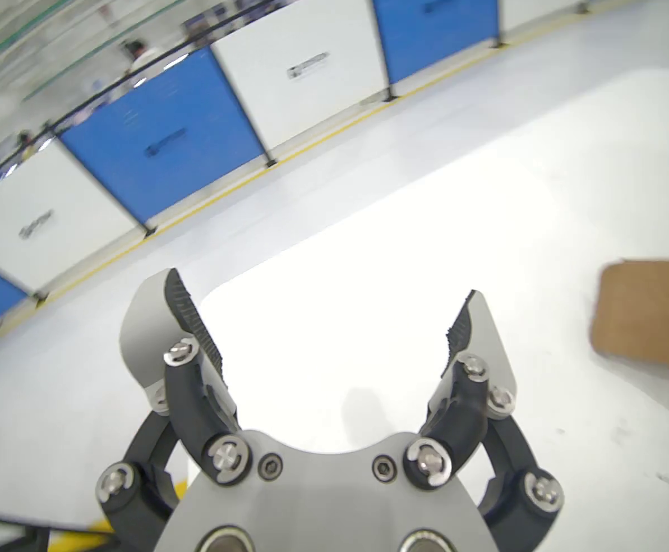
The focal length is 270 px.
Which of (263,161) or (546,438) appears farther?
(263,161)

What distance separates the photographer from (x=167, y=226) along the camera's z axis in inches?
97.16

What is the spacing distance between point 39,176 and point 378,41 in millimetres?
3055

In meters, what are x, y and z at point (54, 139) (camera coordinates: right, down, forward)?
(-2.128, -1.043, 1.824)

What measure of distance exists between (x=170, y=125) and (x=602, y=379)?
2.803 meters

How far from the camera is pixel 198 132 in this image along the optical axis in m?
2.232

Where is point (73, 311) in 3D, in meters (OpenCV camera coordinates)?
(-2.163, 0.288, 2.047)

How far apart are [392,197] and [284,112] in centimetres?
245.0

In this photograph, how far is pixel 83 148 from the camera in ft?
6.362

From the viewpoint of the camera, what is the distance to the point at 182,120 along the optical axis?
6.998ft

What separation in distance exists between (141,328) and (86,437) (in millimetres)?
1832

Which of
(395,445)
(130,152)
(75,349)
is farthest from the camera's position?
(130,152)

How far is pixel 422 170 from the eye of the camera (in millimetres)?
1685

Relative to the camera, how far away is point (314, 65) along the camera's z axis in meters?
2.280

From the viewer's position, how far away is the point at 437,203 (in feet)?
1.329

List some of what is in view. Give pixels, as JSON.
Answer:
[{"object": "carton", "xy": [648, 311]}]

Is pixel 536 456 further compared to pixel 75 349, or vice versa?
pixel 75 349

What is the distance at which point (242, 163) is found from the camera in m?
2.529
